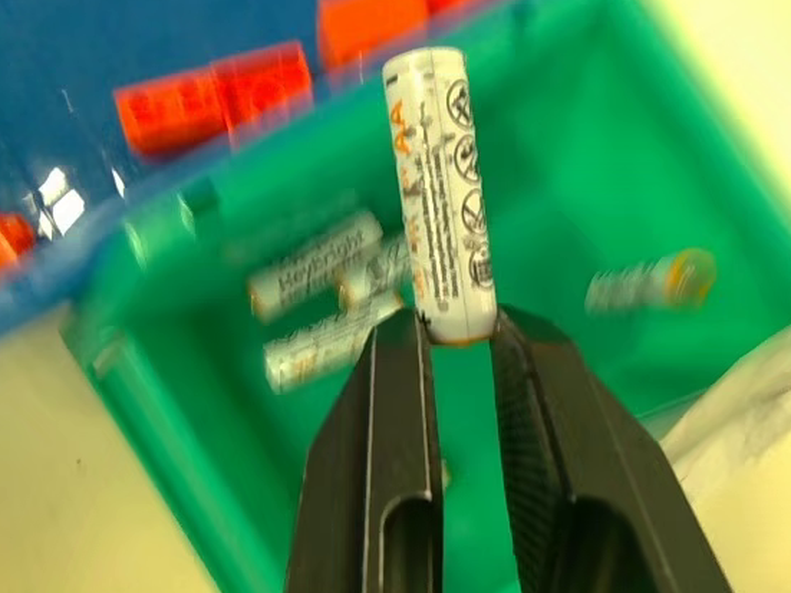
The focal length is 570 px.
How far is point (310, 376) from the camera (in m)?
0.180
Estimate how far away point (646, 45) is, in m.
0.140
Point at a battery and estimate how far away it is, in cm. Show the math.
Position in the image: (427, 89)
Edges: (420, 49), (463, 343)
Size in the image = √((463 − 420)² + (343 − 49)²) = 297 px
Physical size ≈ 4.7 cm
Distance = focal length × physical size ÷ size in the image = 570 × 4.7 ÷ 297 = 9.0 cm
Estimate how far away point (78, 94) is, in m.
0.196
